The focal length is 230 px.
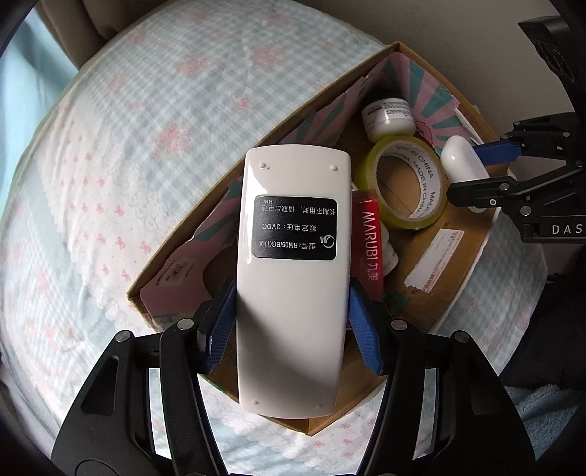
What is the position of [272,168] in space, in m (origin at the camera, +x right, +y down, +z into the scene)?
(-0.010, -0.031, 0.114)

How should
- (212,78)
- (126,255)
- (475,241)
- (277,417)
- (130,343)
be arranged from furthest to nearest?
1. (212,78)
2. (126,255)
3. (475,241)
4. (277,417)
5. (130,343)

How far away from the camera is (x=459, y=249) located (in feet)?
0.494

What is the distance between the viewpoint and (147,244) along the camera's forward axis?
226 millimetres

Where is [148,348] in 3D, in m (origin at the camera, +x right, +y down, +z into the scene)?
(-0.056, 0.047, 0.065)

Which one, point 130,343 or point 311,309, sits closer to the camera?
point 130,343

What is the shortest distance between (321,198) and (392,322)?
0.067 metres

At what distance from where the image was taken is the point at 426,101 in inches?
7.25

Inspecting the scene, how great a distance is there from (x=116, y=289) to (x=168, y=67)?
0.351 meters

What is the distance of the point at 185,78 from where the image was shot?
0.262m

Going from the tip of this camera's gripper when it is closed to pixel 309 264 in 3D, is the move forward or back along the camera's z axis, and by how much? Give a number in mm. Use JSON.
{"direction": "back", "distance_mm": 23}

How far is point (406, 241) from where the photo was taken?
21.5 centimetres

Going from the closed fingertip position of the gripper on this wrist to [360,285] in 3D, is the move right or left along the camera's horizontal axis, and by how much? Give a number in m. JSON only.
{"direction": "right", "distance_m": 0.035}

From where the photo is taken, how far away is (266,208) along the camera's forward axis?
111 mm

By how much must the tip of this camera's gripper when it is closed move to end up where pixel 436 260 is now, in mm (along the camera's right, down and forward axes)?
(126, -7, 36)

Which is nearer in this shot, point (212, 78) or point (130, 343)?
point (130, 343)

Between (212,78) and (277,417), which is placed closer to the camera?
(277,417)

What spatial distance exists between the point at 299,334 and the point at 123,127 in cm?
35.9

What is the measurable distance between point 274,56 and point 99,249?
0.380 metres

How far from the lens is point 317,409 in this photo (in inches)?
3.95

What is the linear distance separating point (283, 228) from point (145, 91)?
35.1cm

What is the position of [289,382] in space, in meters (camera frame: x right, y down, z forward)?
(-0.002, 0.084, 0.102)

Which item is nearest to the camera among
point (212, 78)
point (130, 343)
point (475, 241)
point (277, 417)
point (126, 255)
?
point (130, 343)

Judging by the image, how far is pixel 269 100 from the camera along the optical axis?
263 millimetres

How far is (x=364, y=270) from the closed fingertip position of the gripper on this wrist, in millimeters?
60

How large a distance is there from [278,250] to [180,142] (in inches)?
8.90

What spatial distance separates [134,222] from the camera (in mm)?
229
